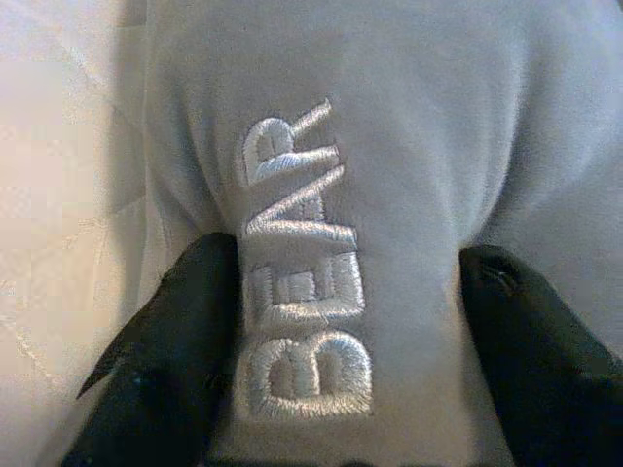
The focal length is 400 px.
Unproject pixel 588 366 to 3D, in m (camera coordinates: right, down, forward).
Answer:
(0.043, 0.020, 0.061)

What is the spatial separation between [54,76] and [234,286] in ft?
0.35

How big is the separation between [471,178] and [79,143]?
11.9cm

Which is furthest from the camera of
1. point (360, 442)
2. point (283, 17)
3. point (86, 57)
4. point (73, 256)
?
point (86, 57)

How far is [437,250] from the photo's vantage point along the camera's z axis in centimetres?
7.8

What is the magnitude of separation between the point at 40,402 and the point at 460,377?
0.09 m

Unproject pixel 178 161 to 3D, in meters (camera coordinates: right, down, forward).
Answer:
(-0.033, -0.019, 0.100)

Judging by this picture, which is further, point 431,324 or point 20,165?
point 20,165

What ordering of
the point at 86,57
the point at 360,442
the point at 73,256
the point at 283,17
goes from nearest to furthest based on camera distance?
the point at 360,442
the point at 283,17
the point at 73,256
the point at 86,57

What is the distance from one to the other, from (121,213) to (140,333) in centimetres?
7.2

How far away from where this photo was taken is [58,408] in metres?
0.09

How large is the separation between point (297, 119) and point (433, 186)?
3.1 centimetres

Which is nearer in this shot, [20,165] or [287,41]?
[287,41]

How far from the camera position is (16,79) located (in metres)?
0.13

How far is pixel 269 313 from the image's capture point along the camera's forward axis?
74mm

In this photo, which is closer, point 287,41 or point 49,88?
point 287,41

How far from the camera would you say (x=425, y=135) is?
0.263 ft

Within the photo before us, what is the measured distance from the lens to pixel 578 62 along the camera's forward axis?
91mm

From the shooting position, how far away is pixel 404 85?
8.1 centimetres

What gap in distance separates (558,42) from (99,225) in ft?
0.43

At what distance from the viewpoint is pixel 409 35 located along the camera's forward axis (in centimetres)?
8.3

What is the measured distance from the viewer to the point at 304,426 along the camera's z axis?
0.07 metres

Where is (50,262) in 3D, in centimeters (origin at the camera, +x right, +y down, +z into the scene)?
(-7.1, 0.7, 10.9)
